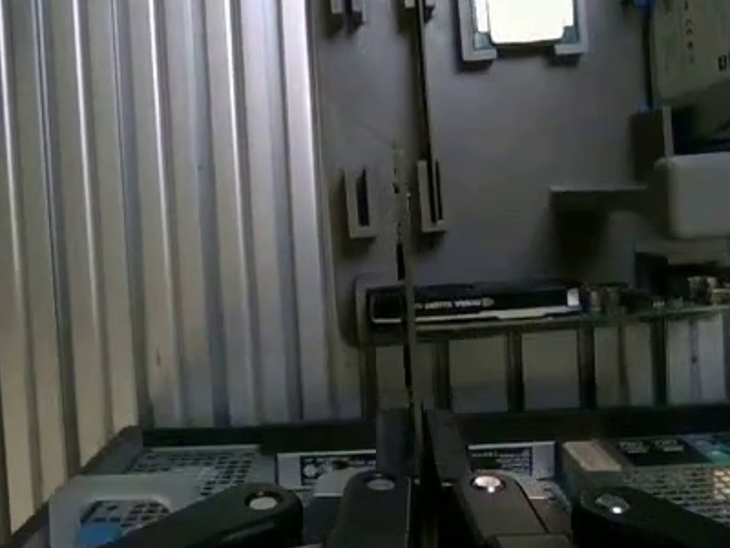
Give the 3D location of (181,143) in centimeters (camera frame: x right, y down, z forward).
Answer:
(-9.6, -6.9, 37.3)

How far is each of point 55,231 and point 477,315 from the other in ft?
0.739

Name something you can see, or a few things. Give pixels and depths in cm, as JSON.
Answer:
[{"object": "tray", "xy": [508, 148], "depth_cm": 37.2}, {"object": "ram", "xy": [424, 95], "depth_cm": 36.5}]

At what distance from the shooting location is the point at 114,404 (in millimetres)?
382

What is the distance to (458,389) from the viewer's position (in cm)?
39.1

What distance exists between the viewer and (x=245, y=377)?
0.385 meters

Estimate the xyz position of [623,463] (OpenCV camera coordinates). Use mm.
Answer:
(122, 89, 346)

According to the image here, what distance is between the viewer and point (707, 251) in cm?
35.7

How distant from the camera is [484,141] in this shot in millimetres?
371

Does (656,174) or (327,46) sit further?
(327,46)

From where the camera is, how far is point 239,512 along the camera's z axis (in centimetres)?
10.0

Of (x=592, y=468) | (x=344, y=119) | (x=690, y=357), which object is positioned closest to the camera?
(x=592, y=468)

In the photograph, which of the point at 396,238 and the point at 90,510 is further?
the point at 396,238

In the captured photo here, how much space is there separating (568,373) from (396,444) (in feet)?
0.929

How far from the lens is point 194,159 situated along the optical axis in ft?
1.226

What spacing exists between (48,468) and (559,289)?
278mm

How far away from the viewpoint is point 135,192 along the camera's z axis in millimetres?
376

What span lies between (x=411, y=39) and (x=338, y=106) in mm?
51
